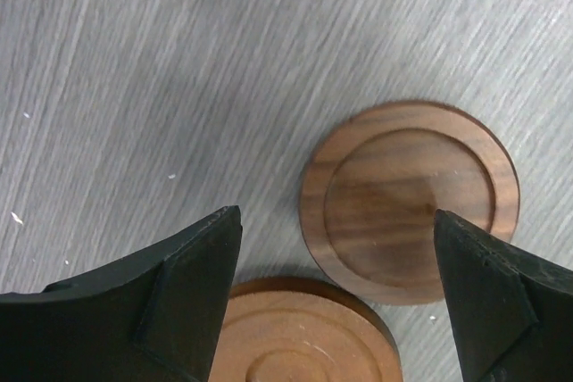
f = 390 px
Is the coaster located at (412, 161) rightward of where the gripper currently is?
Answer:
Yes
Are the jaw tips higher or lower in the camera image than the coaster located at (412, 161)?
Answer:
Lower
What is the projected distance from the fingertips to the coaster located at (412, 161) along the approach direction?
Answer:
About 1.8cm
